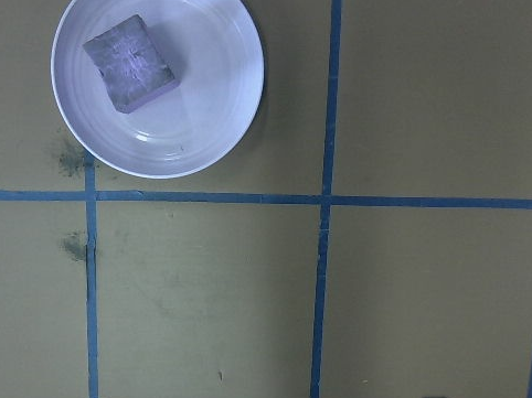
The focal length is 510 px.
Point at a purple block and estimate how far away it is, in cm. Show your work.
Location: (135, 73)
Endpoints: (109, 30), (149, 99)
Span in pixels = sqrt((149 - 109)^2 + (99 - 30)^2) = 80 px
Physical span ≈ 6.7 cm
Distance from the camera = focal length * physical span / span in pixels = 510 * 6.7 / 80 = 42.7 cm
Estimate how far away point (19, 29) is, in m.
0.50
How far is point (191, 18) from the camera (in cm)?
49.2
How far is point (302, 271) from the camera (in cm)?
53.7
